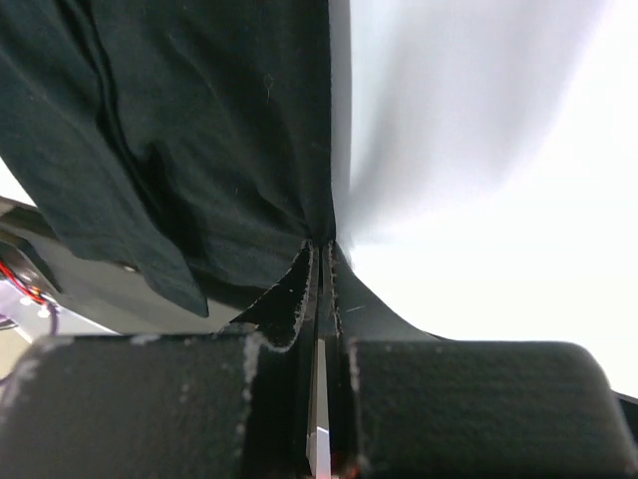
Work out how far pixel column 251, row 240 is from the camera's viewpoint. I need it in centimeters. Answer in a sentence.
The camera is separated from pixel column 251, row 240 by 20.1 centimeters.

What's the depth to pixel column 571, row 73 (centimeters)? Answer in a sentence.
In this image, the depth of pixel column 571, row 73 is roughly 10.1 centimeters.

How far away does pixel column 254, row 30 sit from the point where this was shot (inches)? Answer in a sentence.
From where the picture was taken, pixel column 254, row 30 is about 5.5 inches away.

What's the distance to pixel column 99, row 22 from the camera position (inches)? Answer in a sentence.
In this image, the depth of pixel column 99, row 22 is roughly 6.7 inches.

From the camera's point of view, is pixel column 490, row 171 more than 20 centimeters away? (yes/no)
No.

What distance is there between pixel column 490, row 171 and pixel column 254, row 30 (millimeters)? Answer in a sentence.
A straight line from pixel column 490, row 171 to pixel column 254, row 30 would be 97 millimeters long.

